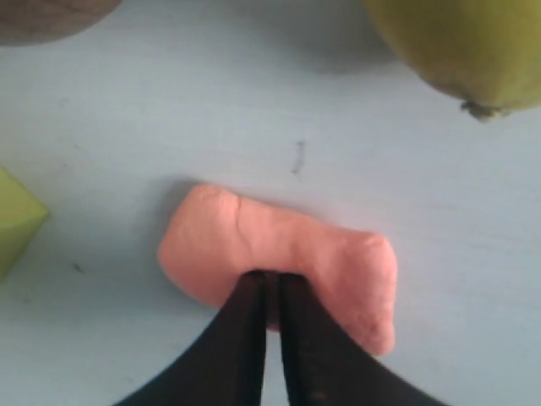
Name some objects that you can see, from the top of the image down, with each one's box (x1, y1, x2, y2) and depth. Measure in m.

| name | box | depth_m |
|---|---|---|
| yellow green pear | [363, 0, 541, 121] | 0.064 |
| yellow block | [0, 167, 48, 282] | 0.134 |

